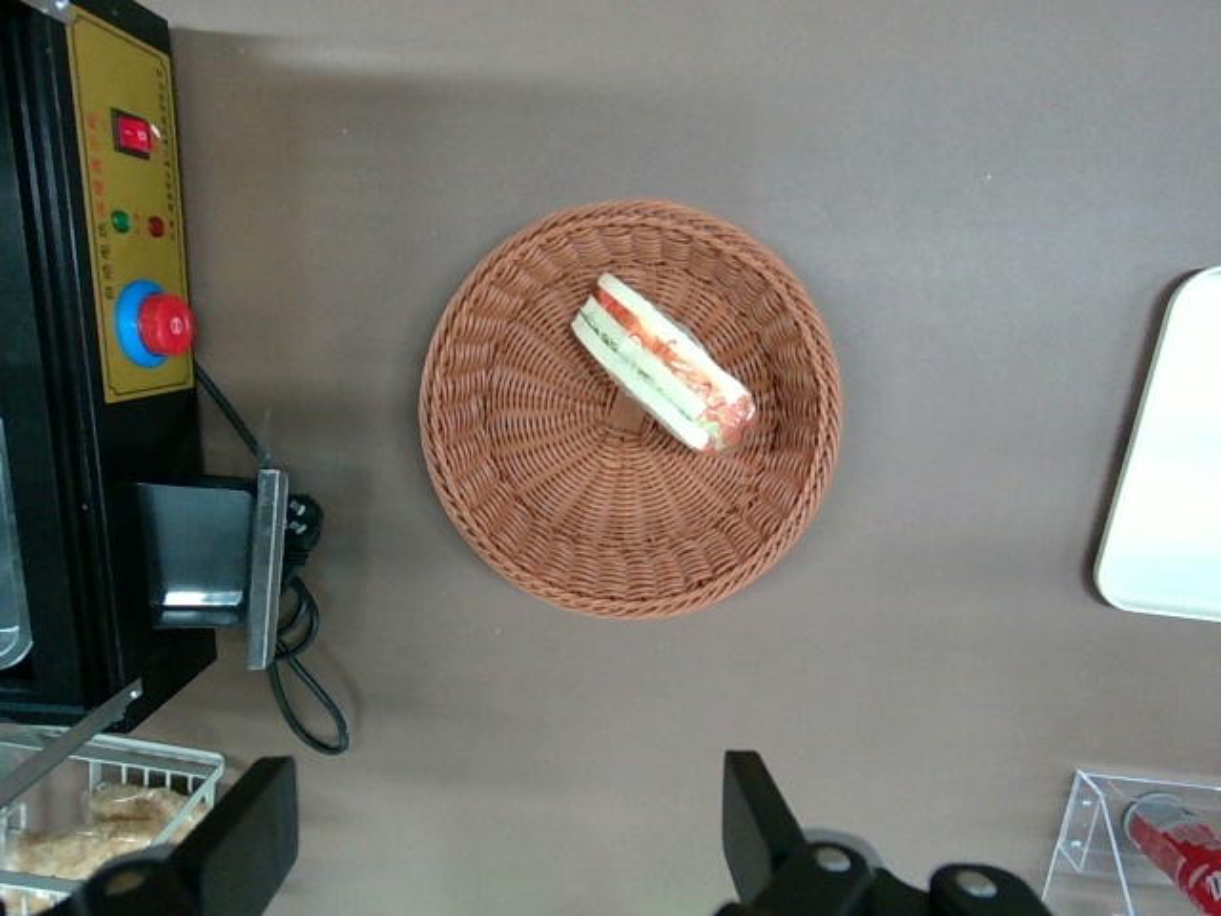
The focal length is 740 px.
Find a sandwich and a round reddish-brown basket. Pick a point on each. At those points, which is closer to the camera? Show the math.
Sandwich: at (662, 365), depth ~ 46.2 cm
Round reddish-brown basket: at (517, 479), depth ~ 56.8 cm
Compare the depths: 46.2 < 56.8
Answer: sandwich
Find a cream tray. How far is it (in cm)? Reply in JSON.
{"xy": [1168, 479], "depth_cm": 56.4}
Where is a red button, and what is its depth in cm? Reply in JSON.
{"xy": [155, 325], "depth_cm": 49.5}
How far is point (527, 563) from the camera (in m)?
0.550
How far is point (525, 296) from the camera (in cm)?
53.2
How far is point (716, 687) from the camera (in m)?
0.616
